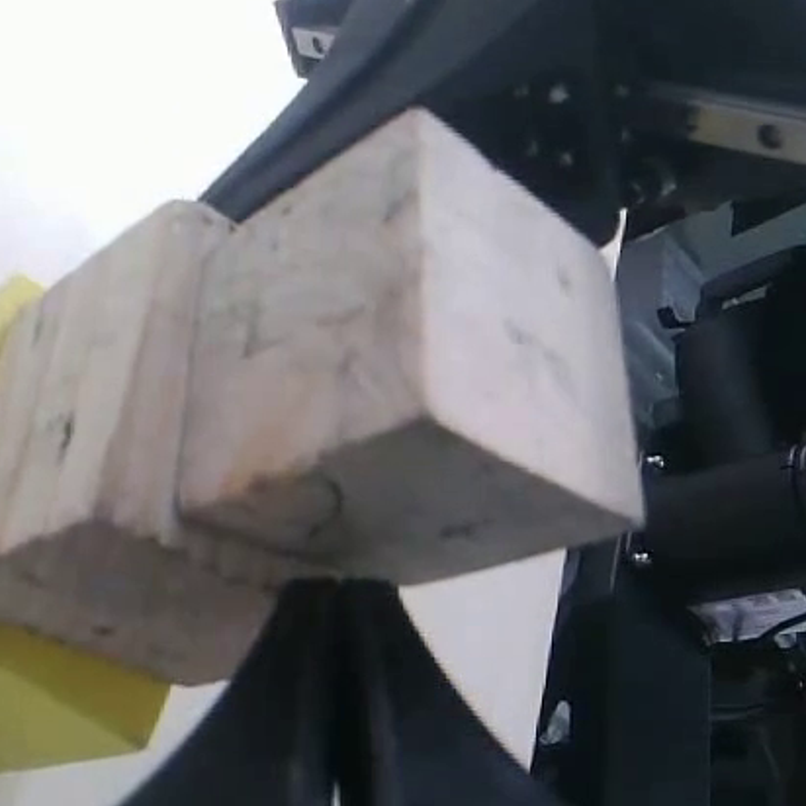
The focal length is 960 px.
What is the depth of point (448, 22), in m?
0.16
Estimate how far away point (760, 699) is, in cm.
58.1
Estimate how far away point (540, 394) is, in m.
0.10
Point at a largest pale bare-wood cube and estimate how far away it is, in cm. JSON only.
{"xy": [407, 394], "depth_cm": 8.8}
